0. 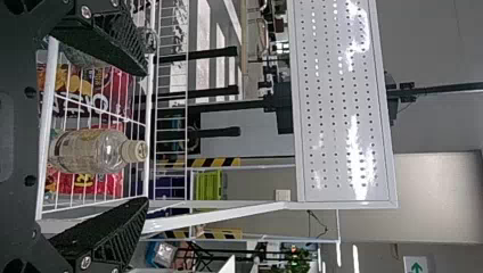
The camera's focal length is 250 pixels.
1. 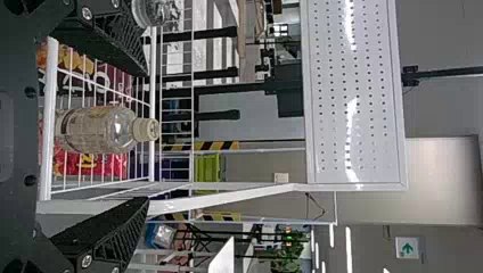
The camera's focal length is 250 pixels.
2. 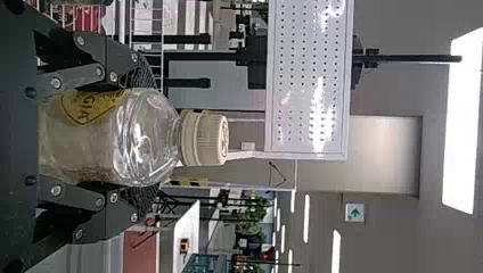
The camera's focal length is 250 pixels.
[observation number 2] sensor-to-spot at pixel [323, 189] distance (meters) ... 2.18
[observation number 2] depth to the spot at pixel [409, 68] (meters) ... 2.50
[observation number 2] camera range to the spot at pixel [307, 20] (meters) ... 0.56
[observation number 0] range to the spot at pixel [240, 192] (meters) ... 2.15
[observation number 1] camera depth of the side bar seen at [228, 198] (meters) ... 0.36
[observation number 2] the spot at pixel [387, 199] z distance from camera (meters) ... 2.58
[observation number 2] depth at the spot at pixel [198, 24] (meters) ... 4.72
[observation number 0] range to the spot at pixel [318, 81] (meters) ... 0.53
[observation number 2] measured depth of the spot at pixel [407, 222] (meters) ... 2.28
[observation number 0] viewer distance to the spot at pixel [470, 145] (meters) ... 2.18
